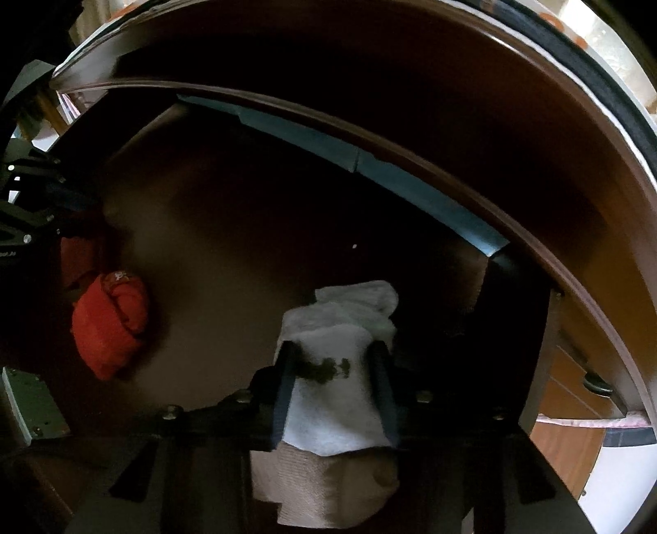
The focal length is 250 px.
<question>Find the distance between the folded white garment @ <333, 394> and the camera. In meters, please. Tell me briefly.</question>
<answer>About 0.096 m.</answer>
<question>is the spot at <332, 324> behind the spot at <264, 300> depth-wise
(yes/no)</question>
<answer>No</answer>
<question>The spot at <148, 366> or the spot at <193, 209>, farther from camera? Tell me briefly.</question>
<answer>My answer is the spot at <193, 209>.</answer>
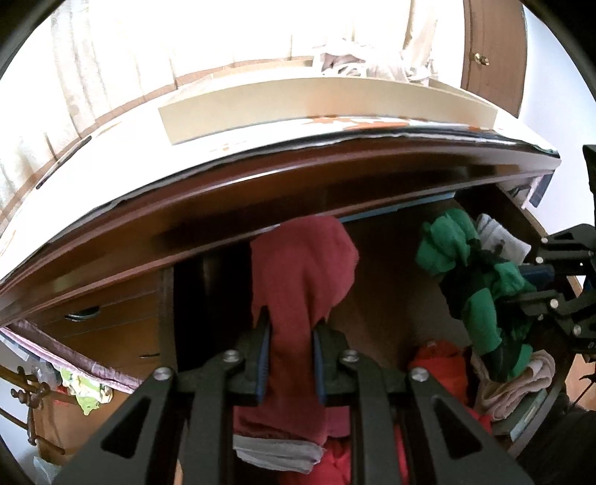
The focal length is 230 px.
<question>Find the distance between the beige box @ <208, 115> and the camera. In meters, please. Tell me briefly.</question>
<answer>About 0.113 m.</answer>
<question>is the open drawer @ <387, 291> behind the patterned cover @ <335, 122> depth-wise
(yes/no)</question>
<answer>Yes</answer>
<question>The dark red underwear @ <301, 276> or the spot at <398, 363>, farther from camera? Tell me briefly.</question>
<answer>My answer is the spot at <398, 363>.</answer>
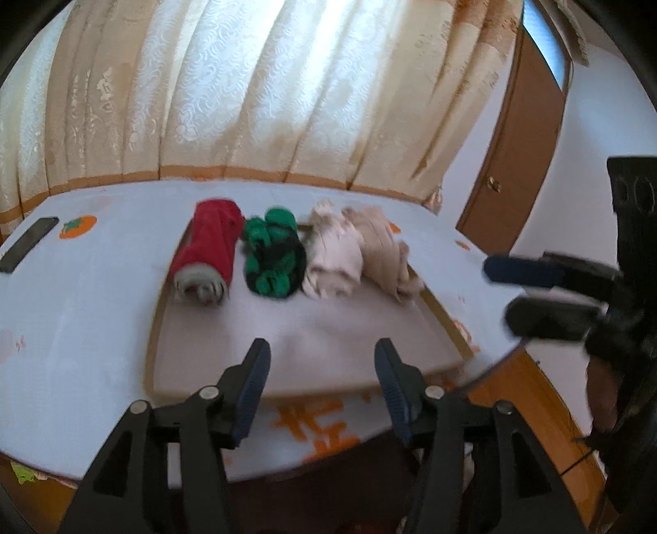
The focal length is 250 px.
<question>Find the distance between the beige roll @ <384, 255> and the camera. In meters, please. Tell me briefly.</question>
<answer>About 0.306 m.</answer>
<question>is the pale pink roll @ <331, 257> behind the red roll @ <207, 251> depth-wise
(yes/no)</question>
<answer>Yes</answer>
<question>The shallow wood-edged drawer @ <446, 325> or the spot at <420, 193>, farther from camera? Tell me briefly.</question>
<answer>My answer is the spot at <420, 193>.</answer>
